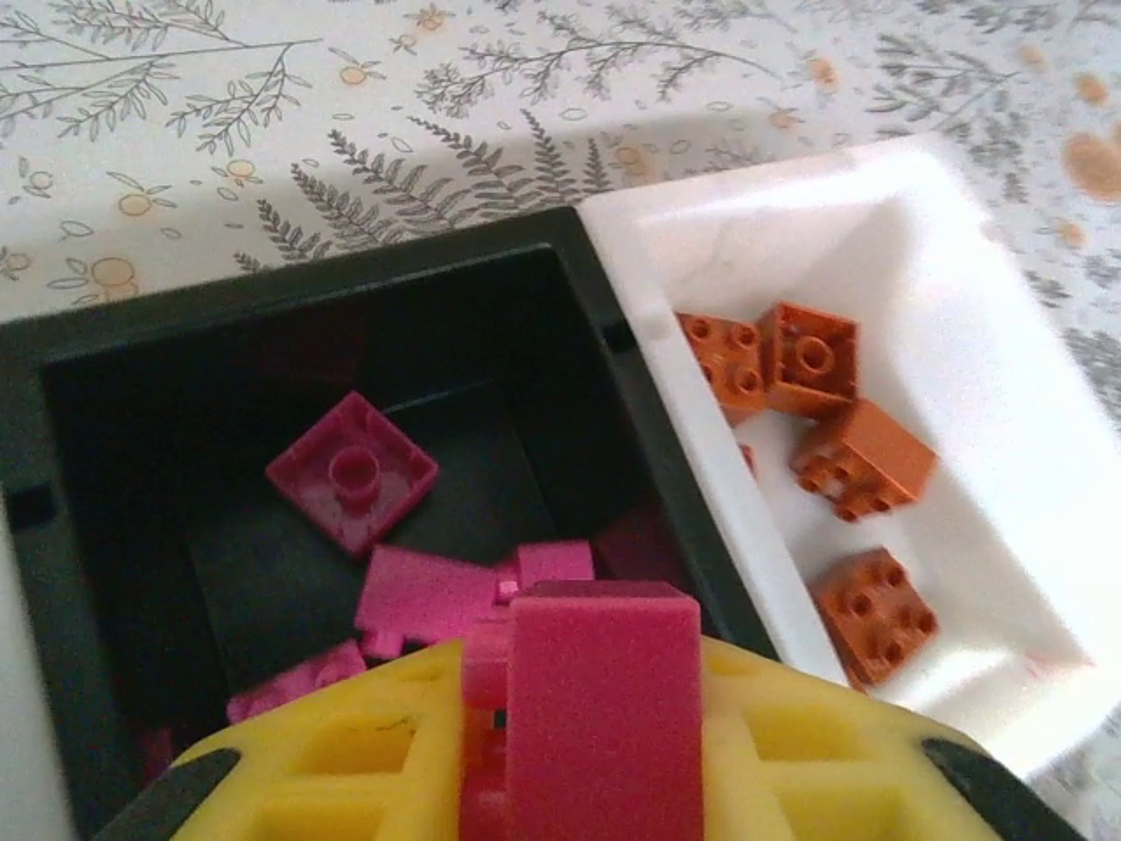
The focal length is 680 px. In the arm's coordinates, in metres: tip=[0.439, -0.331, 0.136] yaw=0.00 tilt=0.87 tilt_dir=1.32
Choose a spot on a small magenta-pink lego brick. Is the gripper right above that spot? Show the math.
Small magenta-pink lego brick: pixel (605, 675)
Going straight down, the gripper lands at: (579, 671)
Error right in the picture: about -0.004 m
Error up in the picture: about -0.002 m
Picture right, in the arm's axes = (cos(yaw), sin(yaw)) = (cos(0.00), sin(0.00)) = (1.000, 0.000)
Picture up, in the arm's axes = (-sin(yaw), cos(yaw)) = (0.000, 1.000)
Move = error right * picture right + error up * picture up = -0.004 * (1.000, 0.000) + (-0.002) * (0.000, 1.000) = (-0.004, -0.002) m
New position = tip + move = (0.439, -0.331) + (-0.004, -0.002) = (0.435, -0.333) m
Distance to move = sqrt((-0.004)^2 + (-0.002)^2) = 0.004 m
Lined up (within 0.02 m)? 0.004 < 0.02, so yes
